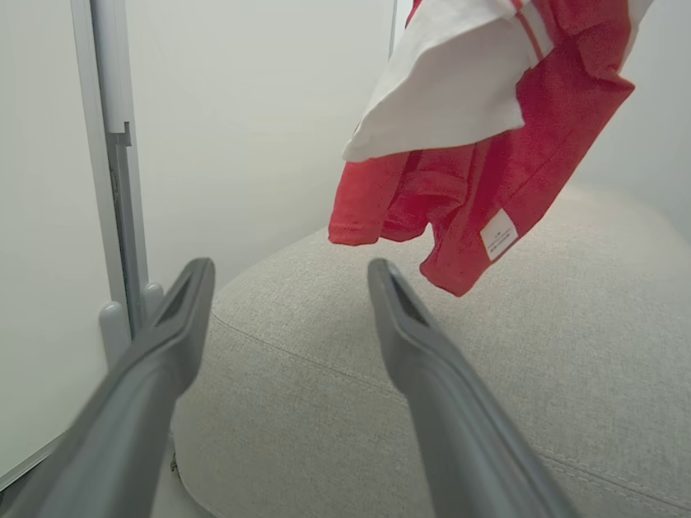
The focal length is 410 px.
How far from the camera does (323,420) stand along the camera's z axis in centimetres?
33.4

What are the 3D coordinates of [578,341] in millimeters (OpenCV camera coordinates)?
(191, 68, 353)

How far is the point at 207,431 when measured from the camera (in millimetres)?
403

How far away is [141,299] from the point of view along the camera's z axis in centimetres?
63.9

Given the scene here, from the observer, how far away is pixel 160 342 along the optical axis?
0.249 ft

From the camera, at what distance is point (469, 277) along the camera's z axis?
0.323 meters

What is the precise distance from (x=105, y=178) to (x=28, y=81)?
0.153 metres

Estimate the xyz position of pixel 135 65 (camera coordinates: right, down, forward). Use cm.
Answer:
(-29.6, -27.5, 52.9)

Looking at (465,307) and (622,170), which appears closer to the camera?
(465,307)

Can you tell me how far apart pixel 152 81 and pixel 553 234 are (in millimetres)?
612

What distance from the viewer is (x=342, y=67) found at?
42.60 inches

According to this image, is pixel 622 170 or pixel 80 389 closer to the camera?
pixel 80 389

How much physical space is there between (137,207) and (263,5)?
46.7cm

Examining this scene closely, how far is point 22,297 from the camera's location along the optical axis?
1.498 feet

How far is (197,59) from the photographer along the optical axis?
0.625m

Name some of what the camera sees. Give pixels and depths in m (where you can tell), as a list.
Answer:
- red garment [516,106]
- metal post [113,140]: 0.533 m
- seat [516,385]: 0.314 m

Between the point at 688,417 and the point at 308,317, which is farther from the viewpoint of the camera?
the point at 308,317

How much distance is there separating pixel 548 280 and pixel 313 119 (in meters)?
0.747
